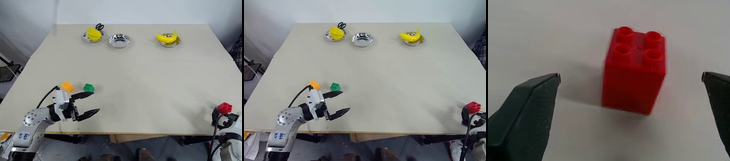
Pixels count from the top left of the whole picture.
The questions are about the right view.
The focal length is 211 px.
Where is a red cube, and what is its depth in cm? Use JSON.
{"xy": [635, 71], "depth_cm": 10.7}
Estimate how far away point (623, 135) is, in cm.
12.1
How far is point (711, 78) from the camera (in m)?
0.092
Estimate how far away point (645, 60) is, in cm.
10.6
